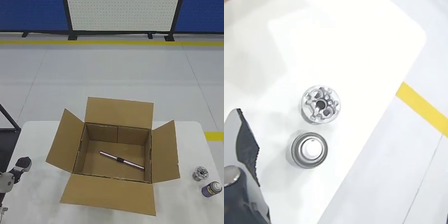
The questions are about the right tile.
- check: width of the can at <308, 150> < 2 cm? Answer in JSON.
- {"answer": false}
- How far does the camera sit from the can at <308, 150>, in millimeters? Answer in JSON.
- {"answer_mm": 278}
